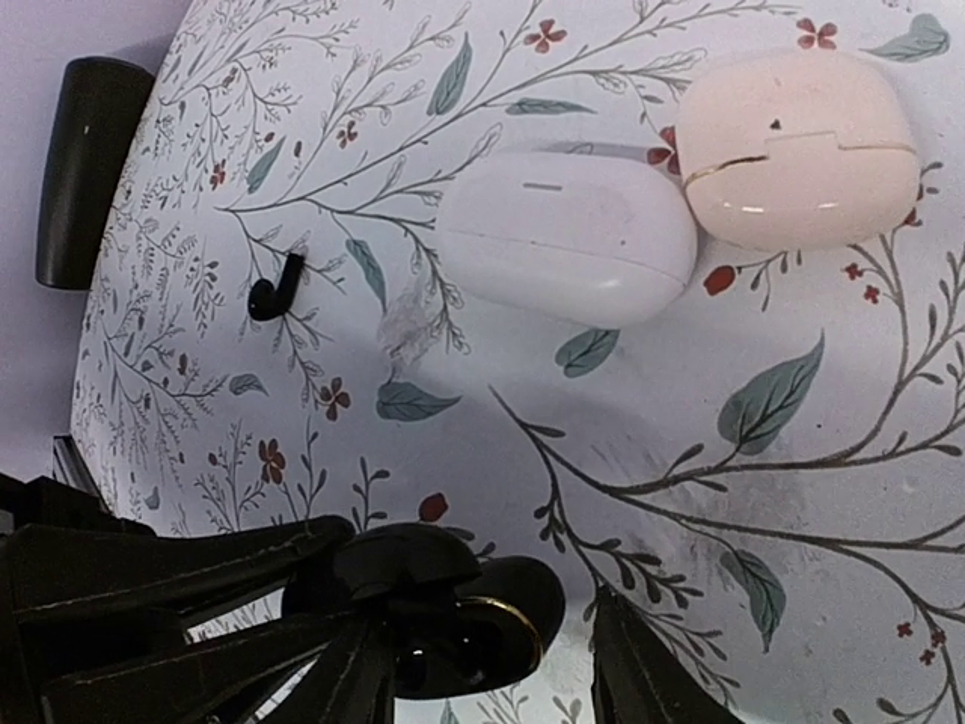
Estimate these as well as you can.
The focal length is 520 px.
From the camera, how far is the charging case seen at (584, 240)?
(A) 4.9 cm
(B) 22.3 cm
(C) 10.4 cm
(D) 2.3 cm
(C)
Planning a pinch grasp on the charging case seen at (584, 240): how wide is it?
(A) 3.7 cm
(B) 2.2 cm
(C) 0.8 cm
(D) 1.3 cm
(A)
